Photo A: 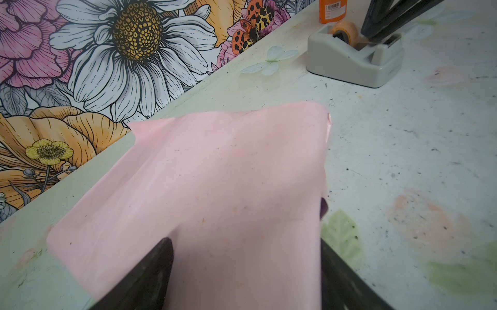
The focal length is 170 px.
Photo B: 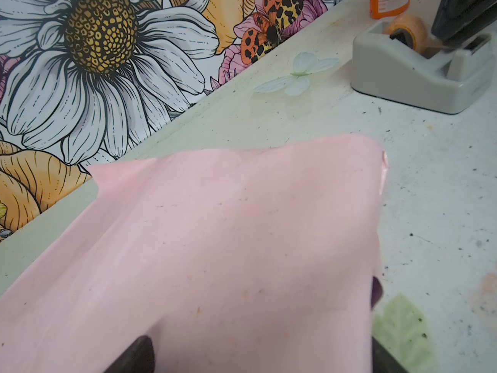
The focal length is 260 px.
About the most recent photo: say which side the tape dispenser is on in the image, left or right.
Right.

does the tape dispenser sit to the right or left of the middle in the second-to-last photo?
Right.

